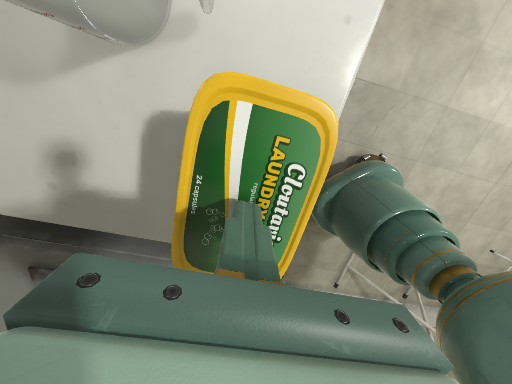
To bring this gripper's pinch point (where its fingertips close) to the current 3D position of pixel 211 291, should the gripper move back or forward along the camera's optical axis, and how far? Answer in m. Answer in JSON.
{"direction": "back", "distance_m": 0.096}

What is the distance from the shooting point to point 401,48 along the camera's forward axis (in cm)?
95.7

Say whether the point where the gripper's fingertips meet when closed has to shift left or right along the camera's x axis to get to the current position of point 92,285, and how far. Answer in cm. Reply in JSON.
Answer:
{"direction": "left", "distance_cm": 3.2}

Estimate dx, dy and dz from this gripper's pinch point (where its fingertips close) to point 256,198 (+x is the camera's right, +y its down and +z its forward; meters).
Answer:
(0.009, -0.011, 0.006)

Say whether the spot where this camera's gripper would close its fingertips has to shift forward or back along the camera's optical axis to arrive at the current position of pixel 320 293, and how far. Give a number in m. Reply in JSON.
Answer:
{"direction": "back", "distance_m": 0.086}

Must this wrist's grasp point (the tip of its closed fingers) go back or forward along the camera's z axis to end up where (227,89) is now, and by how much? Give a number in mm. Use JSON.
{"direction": "back", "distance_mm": 25}

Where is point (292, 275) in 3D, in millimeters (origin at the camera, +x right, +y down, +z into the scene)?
(276, 631, 1479)

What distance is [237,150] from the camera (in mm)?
143

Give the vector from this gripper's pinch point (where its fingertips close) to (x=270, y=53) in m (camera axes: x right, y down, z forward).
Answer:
(0.025, -0.173, 0.069)

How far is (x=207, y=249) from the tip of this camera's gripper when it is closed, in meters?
0.05

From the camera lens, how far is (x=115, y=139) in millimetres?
246

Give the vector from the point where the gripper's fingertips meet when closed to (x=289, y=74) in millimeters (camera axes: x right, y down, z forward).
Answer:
(48, -154, 78)

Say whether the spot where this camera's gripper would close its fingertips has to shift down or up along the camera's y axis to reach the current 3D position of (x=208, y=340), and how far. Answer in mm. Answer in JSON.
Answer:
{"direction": "down", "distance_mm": 18}

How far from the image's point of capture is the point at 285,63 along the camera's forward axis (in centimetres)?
22.5

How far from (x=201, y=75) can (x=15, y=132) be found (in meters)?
0.24

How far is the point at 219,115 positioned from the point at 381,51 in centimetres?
122.1

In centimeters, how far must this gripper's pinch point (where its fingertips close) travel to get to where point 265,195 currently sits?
2.2

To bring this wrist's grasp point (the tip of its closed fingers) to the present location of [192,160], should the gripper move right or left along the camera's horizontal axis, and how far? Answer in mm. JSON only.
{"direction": "left", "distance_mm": 38}

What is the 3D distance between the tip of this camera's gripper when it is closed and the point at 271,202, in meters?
0.02

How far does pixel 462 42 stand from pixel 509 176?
93.3 centimetres
